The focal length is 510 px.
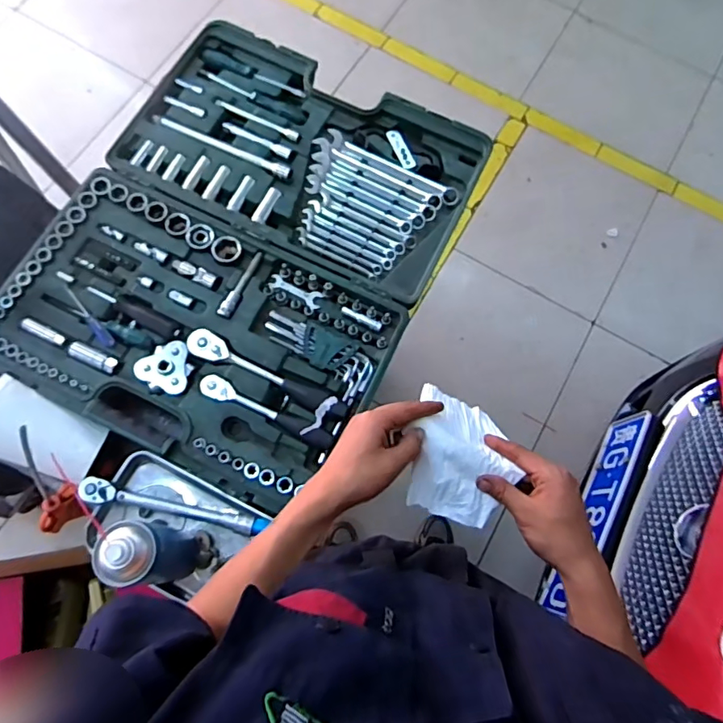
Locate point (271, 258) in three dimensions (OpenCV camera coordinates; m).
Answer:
(-0.136, -0.156, 0.780)

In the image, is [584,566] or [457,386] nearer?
[584,566]

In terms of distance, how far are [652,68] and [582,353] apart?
1.183 m

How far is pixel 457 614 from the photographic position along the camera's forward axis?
1.351ft

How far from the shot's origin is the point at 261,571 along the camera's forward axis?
1.471 ft

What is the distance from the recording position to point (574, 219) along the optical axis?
1791mm

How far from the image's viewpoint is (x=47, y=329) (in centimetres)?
73.6

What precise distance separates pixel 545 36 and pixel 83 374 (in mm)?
1986

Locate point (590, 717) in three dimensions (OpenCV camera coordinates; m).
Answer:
(0.133, 0.207, 0.300)

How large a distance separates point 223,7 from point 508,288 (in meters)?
1.551

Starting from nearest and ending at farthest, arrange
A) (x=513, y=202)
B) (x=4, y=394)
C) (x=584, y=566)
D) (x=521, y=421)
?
(x=584, y=566) < (x=4, y=394) < (x=521, y=421) < (x=513, y=202)

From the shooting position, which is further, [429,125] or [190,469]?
[429,125]

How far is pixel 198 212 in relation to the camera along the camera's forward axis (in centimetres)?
78.6

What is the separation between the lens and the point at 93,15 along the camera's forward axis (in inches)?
79.93

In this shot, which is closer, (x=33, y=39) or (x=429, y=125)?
(x=429, y=125)

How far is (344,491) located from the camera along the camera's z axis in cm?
46.5

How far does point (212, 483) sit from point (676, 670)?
750 mm

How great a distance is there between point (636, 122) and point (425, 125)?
5.413 feet

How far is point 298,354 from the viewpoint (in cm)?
74.2

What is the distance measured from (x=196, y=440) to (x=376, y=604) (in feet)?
1.239

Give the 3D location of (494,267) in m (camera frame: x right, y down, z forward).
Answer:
(0.456, -0.323, 1.770)

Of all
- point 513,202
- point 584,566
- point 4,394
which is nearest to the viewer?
point 584,566

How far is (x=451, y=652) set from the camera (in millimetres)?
378
